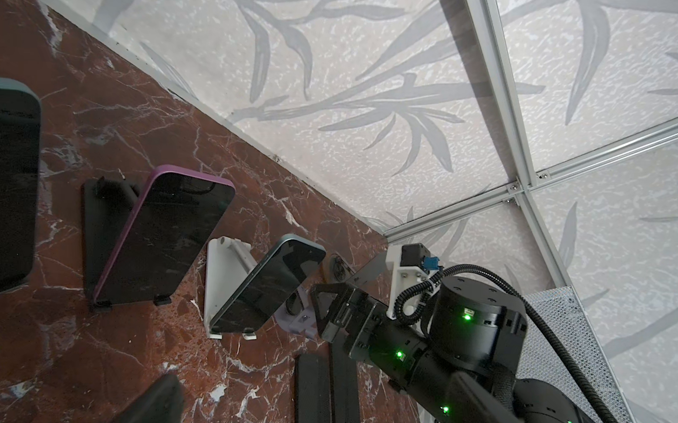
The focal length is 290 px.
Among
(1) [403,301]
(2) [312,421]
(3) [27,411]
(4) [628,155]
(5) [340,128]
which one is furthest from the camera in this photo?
(4) [628,155]

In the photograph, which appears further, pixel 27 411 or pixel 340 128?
pixel 340 128

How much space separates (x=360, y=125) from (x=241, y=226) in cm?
29.8

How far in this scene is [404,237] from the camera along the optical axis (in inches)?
36.78

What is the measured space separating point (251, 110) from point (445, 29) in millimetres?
326

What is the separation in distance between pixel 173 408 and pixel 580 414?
1.058ft

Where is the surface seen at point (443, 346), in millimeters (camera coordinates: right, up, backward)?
(90, -112, -263)

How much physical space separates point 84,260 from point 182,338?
122 mm

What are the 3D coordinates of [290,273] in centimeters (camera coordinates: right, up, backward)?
(-5.6, -6.5, -32.2)

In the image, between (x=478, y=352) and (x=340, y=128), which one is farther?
(x=340, y=128)

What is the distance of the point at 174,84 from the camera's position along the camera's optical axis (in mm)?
440

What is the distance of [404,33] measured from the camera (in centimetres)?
44.9

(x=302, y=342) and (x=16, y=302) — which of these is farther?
(x=302, y=342)

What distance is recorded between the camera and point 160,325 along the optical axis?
29.2cm

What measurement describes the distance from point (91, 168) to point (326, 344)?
416 mm

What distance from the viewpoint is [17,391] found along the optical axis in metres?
0.19

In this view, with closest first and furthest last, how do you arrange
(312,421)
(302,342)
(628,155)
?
(312,421) < (302,342) < (628,155)

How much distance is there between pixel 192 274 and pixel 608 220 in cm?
83.6

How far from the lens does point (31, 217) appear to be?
172 mm

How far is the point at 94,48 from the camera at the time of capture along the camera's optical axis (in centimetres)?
33.9

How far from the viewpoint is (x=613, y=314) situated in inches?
24.79

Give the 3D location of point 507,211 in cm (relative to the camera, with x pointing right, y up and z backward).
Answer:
(43.4, -0.4, -80.4)

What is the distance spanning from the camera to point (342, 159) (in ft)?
2.15
